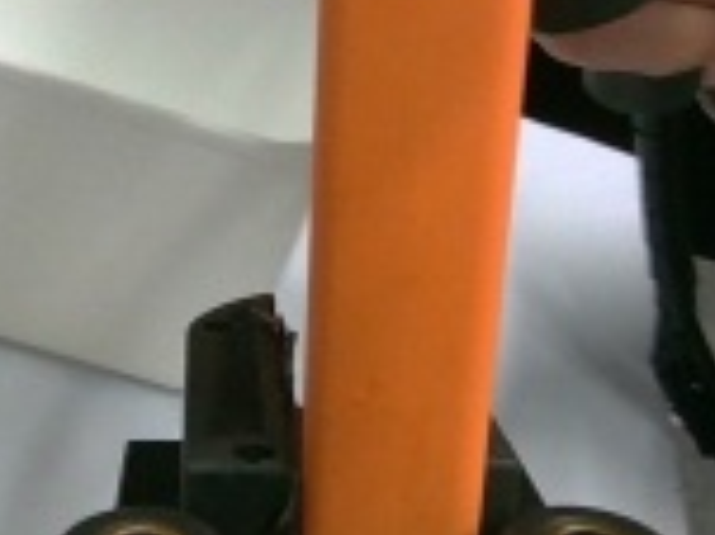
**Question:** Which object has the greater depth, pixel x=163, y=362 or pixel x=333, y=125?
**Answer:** pixel x=163, y=362

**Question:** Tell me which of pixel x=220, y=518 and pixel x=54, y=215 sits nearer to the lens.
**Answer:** pixel x=220, y=518

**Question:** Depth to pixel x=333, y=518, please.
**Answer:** around 7.6 cm

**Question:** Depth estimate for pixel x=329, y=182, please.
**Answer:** around 7.1 cm

